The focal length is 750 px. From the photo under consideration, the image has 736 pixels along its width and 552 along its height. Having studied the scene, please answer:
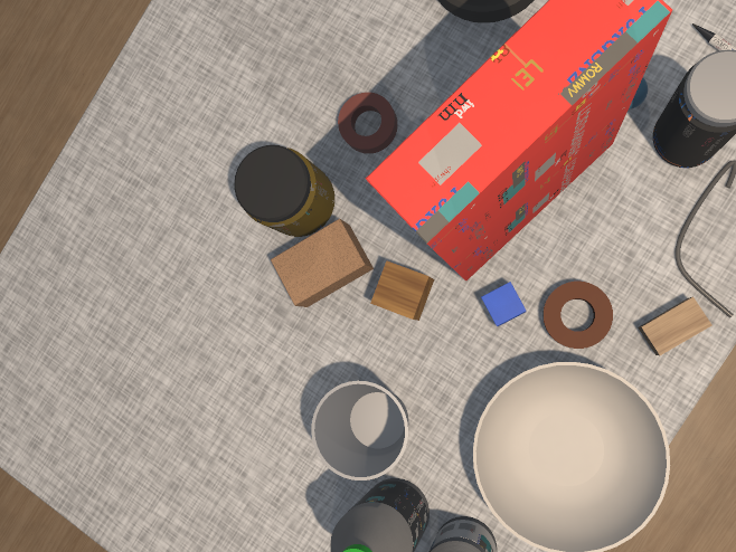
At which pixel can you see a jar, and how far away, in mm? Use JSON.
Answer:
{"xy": [284, 190], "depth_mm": 706}

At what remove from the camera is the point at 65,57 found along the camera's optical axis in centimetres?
160.2

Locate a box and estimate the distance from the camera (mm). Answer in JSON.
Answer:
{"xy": [321, 264], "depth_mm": 748}

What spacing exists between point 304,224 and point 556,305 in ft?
0.846

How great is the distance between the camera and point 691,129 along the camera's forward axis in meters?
0.613

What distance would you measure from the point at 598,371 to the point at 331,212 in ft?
1.022

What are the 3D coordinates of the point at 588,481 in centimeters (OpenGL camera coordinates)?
(21.3, -19.8, -71.9)

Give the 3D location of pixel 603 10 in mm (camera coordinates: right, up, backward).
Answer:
(140, 157, -448)

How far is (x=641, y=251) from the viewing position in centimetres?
73.0

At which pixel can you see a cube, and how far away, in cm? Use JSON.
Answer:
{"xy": [503, 304], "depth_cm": 72.2}

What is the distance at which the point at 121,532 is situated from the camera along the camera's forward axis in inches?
32.20

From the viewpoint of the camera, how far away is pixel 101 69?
1582 mm

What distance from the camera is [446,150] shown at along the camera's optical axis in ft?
1.513

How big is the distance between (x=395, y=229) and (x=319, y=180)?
0.099m

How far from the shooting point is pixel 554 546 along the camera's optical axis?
67.3 cm

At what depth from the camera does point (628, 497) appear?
2.265 ft

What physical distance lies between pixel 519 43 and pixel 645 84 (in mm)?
314
